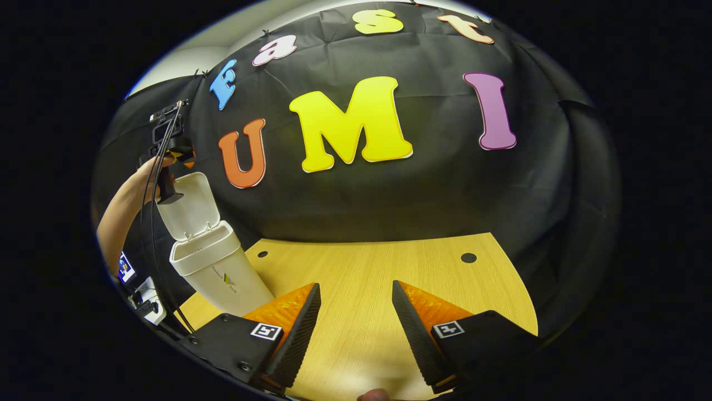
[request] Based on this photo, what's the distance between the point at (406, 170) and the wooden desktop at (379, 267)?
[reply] about 13.9 in
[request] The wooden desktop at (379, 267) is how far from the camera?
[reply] about 21.4 in
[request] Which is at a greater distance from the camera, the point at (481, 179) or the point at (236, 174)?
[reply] the point at (236, 174)
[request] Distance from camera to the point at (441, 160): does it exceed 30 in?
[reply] no
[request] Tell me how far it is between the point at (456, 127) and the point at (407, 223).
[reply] about 15.4 in
